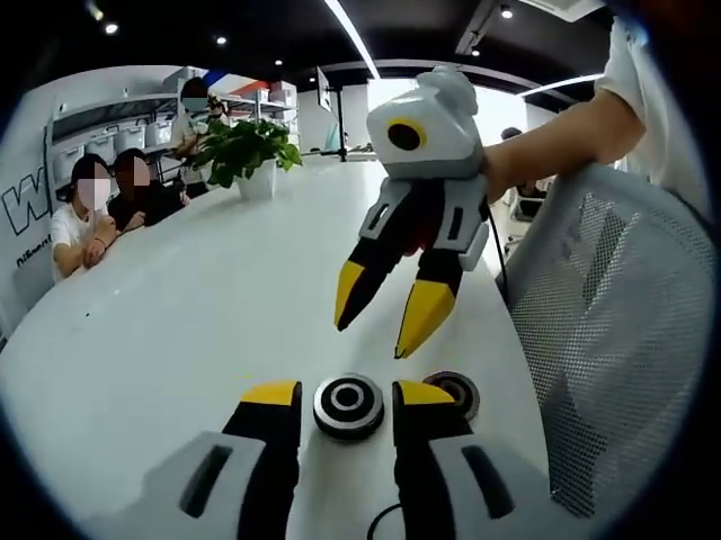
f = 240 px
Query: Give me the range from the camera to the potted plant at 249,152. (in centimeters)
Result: Maybe 61.4 cm.
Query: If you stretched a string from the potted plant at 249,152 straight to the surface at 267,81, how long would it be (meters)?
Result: Just about 4.650 m.
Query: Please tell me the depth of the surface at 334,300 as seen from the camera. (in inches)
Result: It's about 9.4 in away.
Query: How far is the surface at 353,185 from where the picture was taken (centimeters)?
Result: About 80.2 cm.
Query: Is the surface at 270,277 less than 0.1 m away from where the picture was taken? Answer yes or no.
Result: no
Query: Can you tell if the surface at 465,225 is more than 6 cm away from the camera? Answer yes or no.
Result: yes
